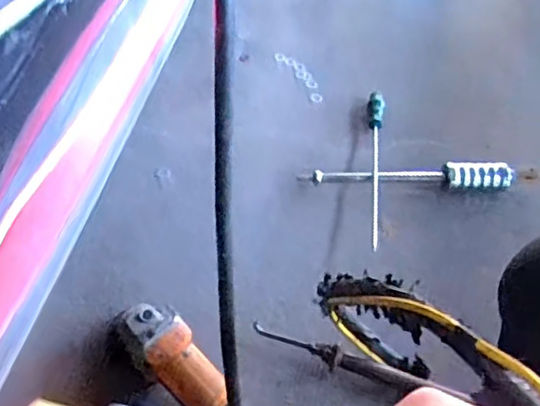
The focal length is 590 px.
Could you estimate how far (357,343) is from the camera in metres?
0.750

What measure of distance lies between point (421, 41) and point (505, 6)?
19.6 centimetres

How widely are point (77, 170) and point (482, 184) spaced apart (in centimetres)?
76.5

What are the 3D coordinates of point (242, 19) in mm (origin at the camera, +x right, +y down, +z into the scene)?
(-58, -382, 1230)

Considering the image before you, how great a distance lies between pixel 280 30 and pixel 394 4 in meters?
0.250

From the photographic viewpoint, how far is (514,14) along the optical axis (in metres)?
1.285

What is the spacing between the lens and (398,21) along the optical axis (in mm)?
1264

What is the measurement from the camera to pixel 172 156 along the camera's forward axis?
99.1 cm

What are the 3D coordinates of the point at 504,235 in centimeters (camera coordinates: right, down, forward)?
(36.0, 5.0, 92.1)

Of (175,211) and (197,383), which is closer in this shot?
(197,383)

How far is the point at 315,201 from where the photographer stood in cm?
94.7

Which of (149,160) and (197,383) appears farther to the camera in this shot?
(149,160)

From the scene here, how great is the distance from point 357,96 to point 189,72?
0.329 metres

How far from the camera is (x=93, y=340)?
76.2 centimetres

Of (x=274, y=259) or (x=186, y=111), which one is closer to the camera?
(x=274, y=259)

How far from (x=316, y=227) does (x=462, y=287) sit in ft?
0.755

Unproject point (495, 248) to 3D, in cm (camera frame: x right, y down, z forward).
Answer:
(34.1, 6.9, 90.6)

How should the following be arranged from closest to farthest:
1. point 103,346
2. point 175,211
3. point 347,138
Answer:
point 103,346 < point 175,211 < point 347,138

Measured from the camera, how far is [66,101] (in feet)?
1.286

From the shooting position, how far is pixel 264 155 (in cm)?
97.2

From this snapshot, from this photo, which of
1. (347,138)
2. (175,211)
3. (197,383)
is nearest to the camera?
(197,383)

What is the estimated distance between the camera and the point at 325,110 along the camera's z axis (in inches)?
43.09

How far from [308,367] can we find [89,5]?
0.558 m
